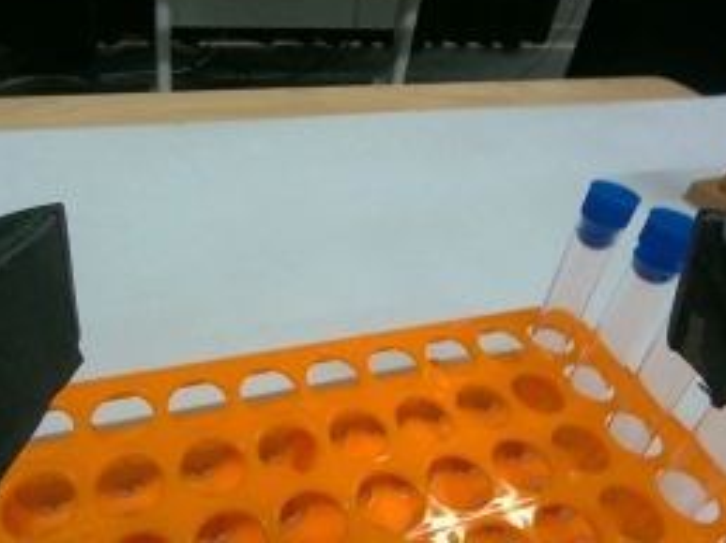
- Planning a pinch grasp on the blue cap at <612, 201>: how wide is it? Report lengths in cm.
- 1.4 cm
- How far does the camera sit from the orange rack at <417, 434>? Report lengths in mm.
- 195 mm
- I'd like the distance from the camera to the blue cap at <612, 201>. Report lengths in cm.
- 19.7 cm
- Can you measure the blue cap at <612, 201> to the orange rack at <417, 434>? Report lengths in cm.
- 9.8 cm
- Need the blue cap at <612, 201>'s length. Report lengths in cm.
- 2.2 cm
